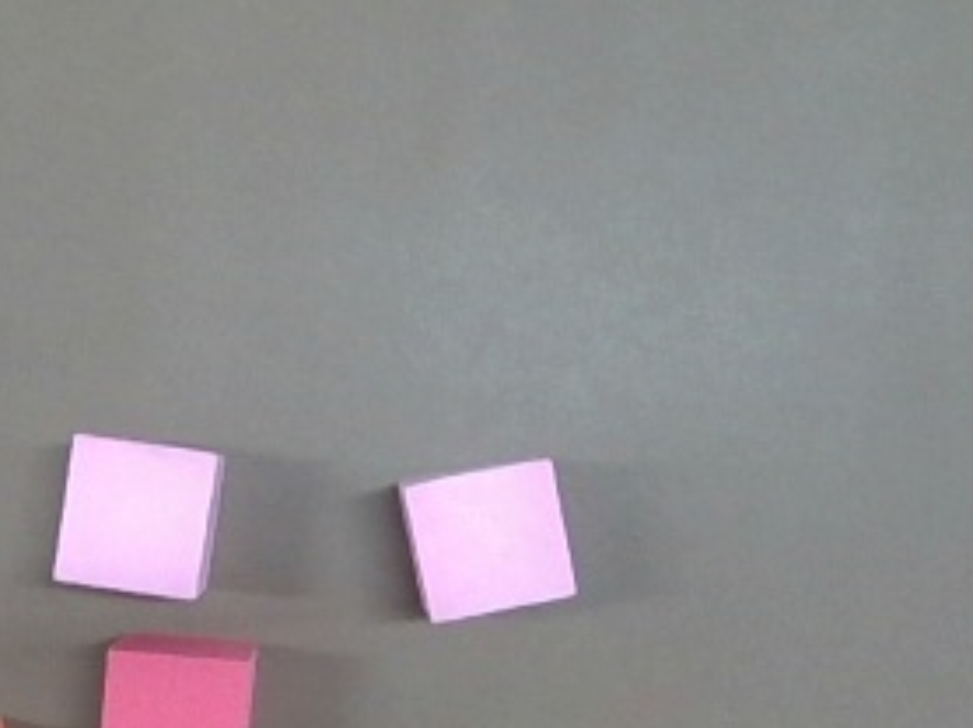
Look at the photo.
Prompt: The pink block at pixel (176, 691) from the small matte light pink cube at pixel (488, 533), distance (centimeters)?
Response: 14.6 centimeters

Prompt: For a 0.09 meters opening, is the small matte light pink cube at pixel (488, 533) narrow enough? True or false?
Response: true

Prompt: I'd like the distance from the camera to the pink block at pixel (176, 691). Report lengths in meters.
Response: 0.569 meters

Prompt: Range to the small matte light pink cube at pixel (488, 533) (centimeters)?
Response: 56.5 centimeters

